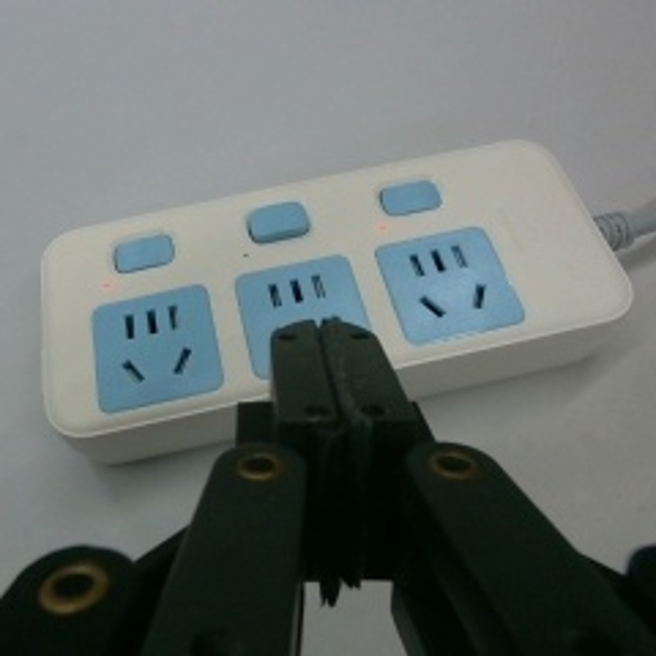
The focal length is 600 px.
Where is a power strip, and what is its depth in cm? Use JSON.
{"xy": [441, 250], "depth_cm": 17.6}
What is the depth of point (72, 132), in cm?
25.2
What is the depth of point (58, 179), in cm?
24.0
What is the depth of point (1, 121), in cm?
25.8
